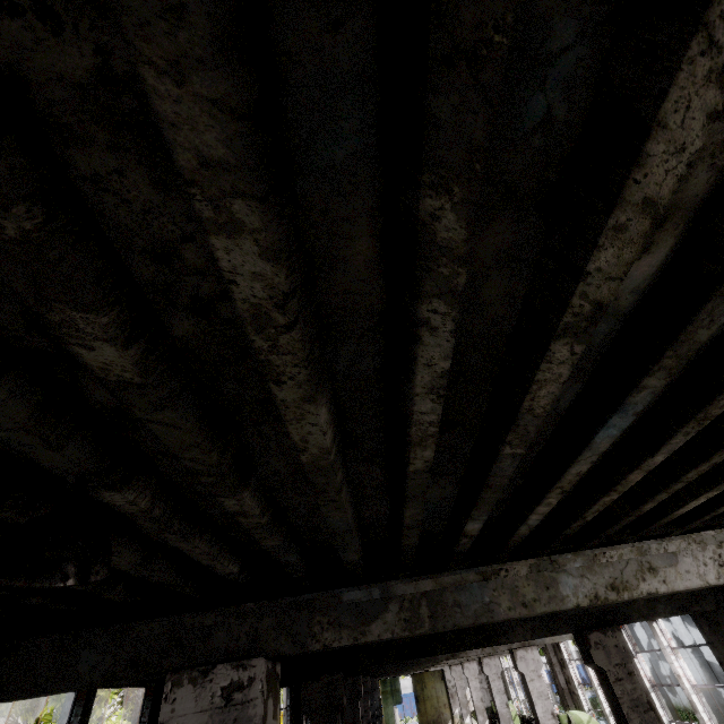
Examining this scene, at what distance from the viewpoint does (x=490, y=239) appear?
3.83 ft

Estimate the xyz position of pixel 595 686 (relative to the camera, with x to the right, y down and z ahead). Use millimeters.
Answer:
(8838, 12262, 13695)

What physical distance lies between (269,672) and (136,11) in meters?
4.15

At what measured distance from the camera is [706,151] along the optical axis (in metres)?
1.04

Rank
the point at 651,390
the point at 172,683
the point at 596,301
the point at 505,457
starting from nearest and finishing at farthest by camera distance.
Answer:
the point at 596,301, the point at 651,390, the point at 505,457, the point at 172,683

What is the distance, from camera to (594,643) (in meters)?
7.60

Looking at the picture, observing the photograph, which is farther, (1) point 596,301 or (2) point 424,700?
(2) point 424,700

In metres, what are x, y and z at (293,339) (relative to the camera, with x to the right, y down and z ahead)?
(-0.22, -0.07, 1.16)

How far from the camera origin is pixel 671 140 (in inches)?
33.1

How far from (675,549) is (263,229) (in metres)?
4.58

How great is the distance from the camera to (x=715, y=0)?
26.1 inches

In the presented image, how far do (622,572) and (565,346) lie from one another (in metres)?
3.28

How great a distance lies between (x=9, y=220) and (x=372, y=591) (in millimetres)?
3581

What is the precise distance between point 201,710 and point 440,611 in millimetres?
2085

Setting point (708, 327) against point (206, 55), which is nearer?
point (206, 55)

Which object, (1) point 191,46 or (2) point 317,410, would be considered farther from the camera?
(2) point 317,410

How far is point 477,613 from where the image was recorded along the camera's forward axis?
3.26 meters

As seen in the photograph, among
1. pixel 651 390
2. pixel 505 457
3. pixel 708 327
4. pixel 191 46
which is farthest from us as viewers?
pixel 505 457

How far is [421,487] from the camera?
2.20m

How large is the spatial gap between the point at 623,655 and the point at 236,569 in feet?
29.1

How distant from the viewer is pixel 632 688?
7113mm

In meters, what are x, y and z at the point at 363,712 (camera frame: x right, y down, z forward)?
(0.07, 15.28, 15.80)

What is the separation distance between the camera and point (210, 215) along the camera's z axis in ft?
2.75
